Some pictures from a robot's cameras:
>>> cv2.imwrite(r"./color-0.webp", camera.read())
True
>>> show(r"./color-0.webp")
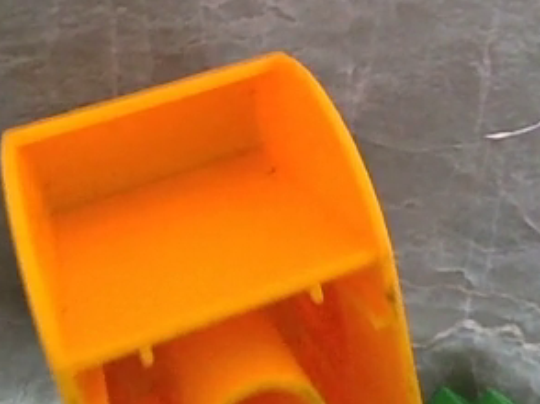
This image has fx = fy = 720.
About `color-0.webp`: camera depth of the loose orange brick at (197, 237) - 8 cm
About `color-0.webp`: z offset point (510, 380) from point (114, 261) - 6 cm
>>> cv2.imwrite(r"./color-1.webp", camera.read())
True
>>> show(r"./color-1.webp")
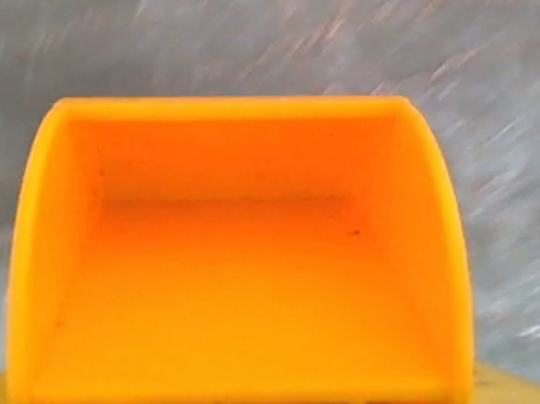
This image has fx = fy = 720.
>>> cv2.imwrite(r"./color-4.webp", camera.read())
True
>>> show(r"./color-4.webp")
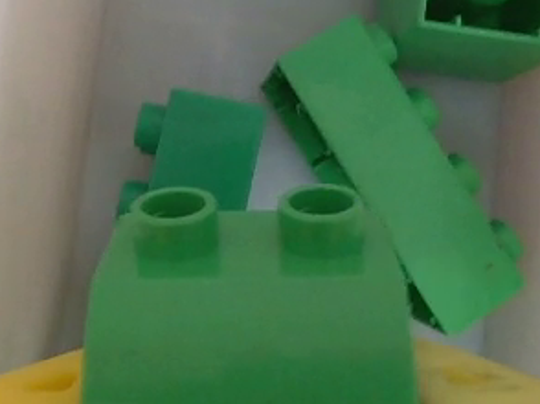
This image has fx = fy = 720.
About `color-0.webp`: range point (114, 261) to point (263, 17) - 4 cm
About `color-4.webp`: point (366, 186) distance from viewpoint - 14 cm
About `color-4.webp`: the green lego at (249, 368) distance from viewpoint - 7 cm
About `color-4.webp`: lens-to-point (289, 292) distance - 7 cm
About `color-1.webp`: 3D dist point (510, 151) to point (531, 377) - 6 cm
